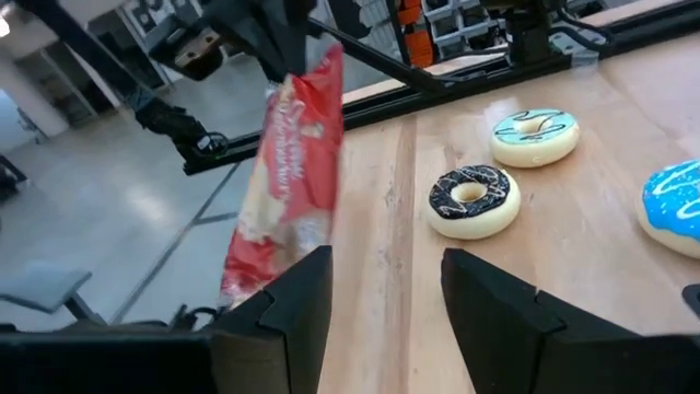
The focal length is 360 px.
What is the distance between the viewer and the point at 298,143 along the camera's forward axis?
0.220m

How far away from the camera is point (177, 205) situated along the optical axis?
9.055 feet

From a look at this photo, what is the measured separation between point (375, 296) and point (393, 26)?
8.238ft

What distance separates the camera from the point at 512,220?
0.971 ft

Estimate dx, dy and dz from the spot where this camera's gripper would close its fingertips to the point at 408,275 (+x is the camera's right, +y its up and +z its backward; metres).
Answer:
(0.039, -0.047, -0.194)

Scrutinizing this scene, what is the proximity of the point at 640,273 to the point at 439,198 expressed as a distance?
0.151 metres

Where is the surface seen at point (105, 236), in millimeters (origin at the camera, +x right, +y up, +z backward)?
(-1934, -299, -2763)

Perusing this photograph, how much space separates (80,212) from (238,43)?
4030 millimetres

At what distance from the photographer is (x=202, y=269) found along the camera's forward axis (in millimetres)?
1912

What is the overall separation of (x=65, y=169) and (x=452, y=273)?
19.804ft

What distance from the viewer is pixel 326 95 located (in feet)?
0.747

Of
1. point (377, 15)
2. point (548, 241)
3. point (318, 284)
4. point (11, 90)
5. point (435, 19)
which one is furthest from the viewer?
point (11, 90)

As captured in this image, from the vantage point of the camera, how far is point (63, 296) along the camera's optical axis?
2.233 feet

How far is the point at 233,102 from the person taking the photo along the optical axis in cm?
367.8

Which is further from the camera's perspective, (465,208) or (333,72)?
(465,208)

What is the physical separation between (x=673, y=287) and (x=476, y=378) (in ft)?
0.711

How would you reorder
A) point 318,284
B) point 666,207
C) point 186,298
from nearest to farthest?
point 318,284
point 666,207
point 186,298

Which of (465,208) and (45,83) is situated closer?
(465,208)

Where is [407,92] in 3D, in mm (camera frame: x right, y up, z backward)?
(92, 172, -572)

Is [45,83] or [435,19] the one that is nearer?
[435,19]

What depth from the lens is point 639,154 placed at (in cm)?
31.2

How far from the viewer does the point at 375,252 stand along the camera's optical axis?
0.340 m

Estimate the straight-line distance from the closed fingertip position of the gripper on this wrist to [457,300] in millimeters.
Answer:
26

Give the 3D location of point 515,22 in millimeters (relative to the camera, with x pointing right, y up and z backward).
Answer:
(223, 239, -475)

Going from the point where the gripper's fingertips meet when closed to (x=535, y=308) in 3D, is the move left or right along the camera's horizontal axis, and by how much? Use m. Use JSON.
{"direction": "right", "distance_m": 0.024}

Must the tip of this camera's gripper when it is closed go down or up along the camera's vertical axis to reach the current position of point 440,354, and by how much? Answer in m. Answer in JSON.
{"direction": "down", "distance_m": 0.087}

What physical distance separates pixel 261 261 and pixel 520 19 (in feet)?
1.547
